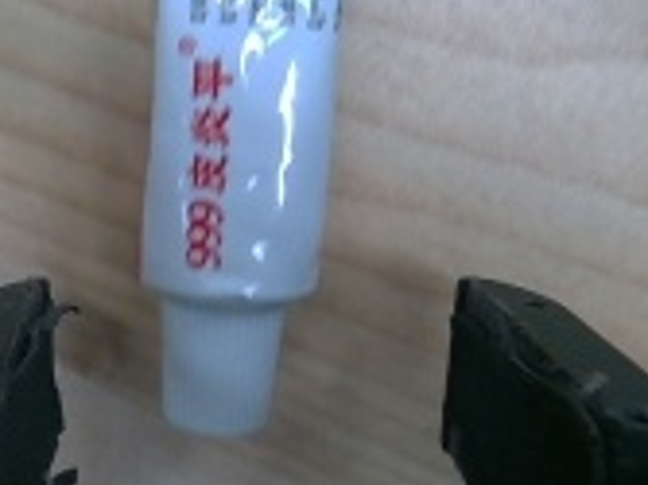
Depth to pixel (595, 118), please.

about 4.5 inches

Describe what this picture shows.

A white tube with a ribbed cap and red Chinese lettering lies on a light wood-grain surface, with two dark gripper fingers at the lower edges of the view.

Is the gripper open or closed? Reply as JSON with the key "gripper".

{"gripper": "open"}

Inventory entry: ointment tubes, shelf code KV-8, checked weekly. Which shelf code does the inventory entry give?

KV-8

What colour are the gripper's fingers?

Black

